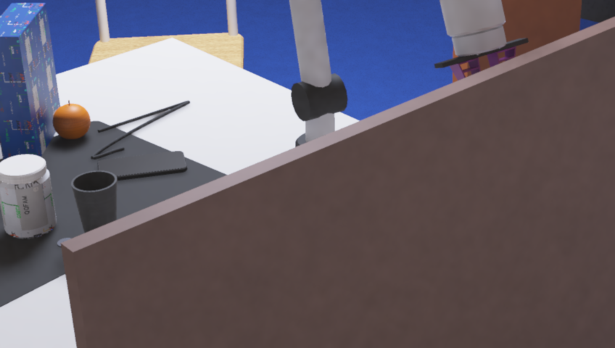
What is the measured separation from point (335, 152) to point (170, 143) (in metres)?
0.930

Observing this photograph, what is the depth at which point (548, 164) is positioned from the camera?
139.3 centimetres

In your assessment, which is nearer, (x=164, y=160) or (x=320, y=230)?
(x=320, y=230)

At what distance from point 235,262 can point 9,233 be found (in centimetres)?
76.1

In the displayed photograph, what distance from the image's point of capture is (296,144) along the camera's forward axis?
6.397 ft

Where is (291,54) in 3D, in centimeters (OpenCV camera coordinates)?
(-6.0, -46.3, 464.5)

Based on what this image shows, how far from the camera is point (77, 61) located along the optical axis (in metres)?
4.651

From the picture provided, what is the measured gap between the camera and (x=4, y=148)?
198.9 centimetres

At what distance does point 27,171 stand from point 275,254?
2.305 ft

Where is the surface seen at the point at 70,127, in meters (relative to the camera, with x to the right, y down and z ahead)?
(-0.400, -0.079, 2.034)

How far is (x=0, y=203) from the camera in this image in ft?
5.787

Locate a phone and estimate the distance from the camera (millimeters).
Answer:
[145, 165], 1952 millimeters

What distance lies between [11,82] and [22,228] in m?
0.292

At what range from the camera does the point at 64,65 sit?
4.623 meters

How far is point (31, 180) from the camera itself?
1.731 metres

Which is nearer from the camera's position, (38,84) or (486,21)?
(486,21)

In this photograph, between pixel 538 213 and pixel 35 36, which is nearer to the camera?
pixel 538 213

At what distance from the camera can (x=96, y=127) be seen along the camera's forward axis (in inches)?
82.91
